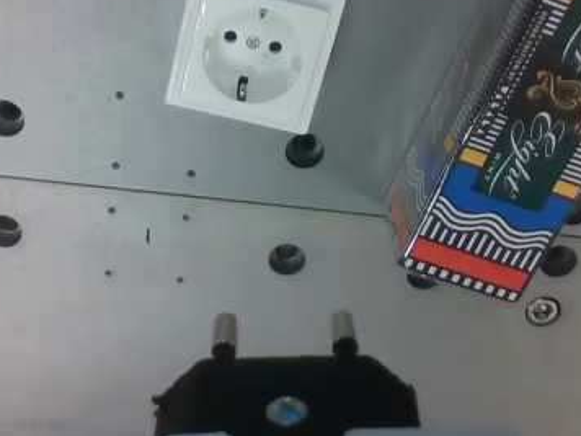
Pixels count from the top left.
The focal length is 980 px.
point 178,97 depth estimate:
398 millimeters
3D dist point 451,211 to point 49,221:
194 millimeters
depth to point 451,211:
412 millimeters
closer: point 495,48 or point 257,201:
Point 495,48
